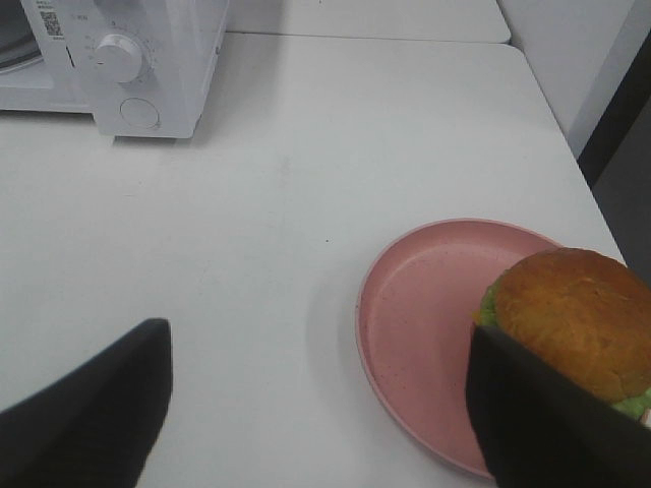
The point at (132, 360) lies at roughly nine centimetres from the camera.
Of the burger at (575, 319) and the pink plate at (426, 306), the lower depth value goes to the burger.
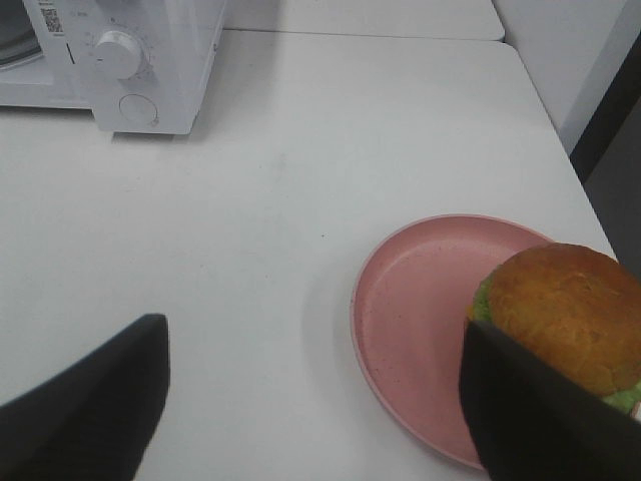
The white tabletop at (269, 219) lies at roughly forty-six centimetres from the camera.
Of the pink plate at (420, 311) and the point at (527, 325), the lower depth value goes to the point at (527, 325).
